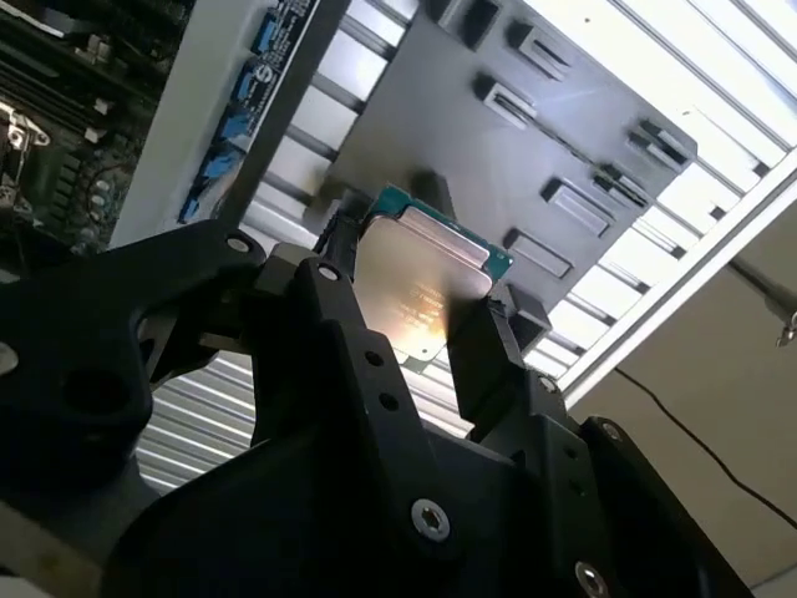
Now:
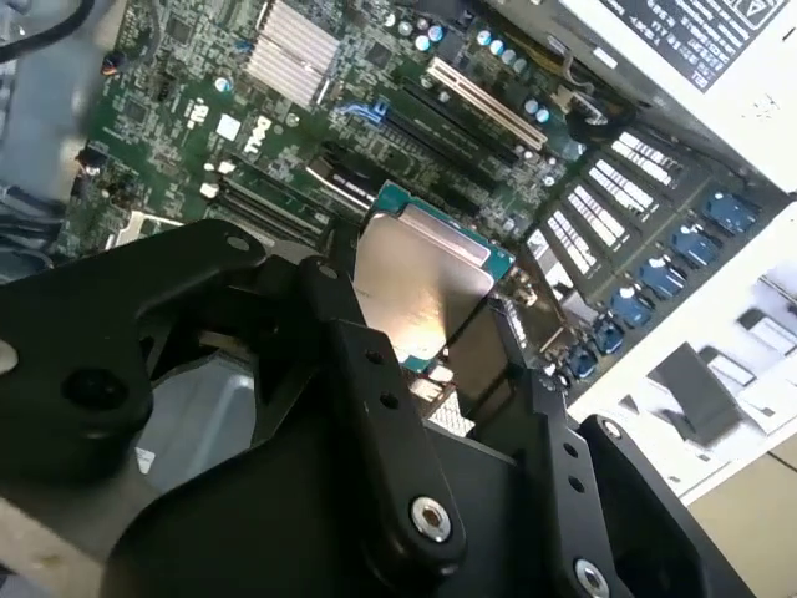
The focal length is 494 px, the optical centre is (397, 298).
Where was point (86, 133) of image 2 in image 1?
out of view
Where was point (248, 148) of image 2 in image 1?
out of view
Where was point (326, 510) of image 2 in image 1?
on the gripper
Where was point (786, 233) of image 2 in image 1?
out of view
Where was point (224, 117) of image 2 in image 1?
out of view
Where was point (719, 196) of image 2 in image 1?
out of view
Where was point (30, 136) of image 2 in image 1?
out of view
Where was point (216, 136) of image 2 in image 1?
out of view
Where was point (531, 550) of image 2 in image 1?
on the gripper
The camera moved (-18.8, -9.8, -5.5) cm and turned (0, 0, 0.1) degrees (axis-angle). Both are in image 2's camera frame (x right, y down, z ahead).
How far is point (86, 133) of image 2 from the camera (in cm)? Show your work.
Same point in image 1: out of view, so can't triangulate
Estimated depth ≈ 33.4 cm
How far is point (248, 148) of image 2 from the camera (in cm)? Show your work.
Same point in image 1: out of view, so can't triangulate
Estimated depth ≈ 32.5 cm
